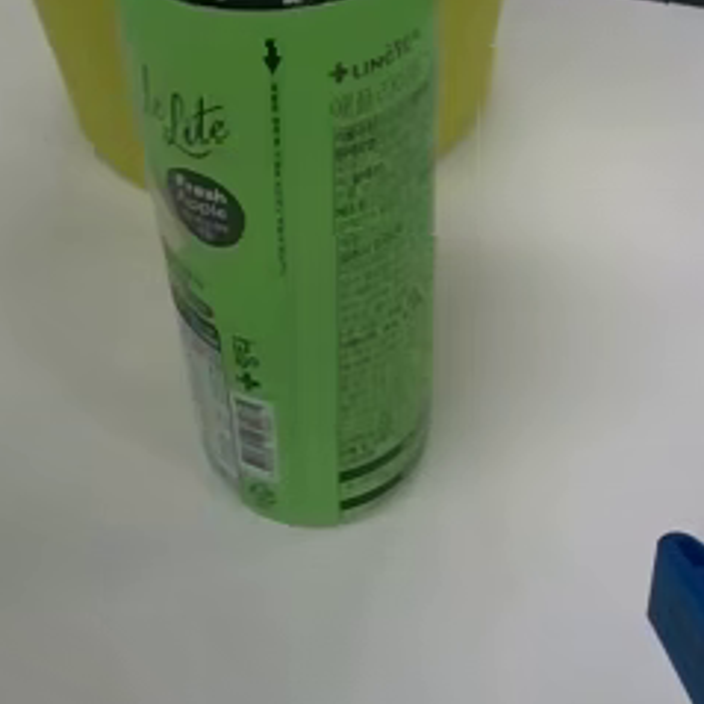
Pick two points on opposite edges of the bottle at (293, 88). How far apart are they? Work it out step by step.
Actual span: about 5.7 cm
Endpoints: (134, 88), (434, 88)
Apparent span = 434 - 134 = 300 px
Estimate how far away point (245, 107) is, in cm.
20.7
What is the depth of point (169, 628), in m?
0.289
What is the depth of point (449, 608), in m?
0.284
